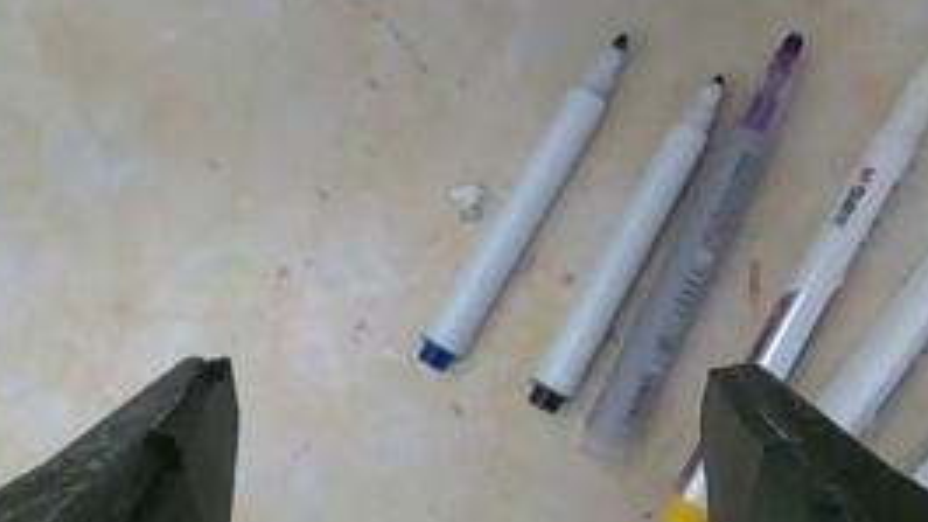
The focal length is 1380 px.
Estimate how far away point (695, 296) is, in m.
0.302
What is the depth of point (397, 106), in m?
0.322
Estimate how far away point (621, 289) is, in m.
0.306
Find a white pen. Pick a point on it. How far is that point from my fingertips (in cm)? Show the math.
Where the fingertips would meet: at (476, 384), depth ≈ 14.9 cm
White pen: at (516, 222), depth ≈ 31.2 cm
Ahead = object depth − fingertip depth = 31.2 − 14.9 = 16.3 cm
Right of the fingertips ≈ 0.5 cm
Down from the fingertips ≈ -1.4 cm
Straight-line distance = √(ahead² + right² + down²) = √(16.3² + 0.5² + (-1.4)²) = 16.4 cm
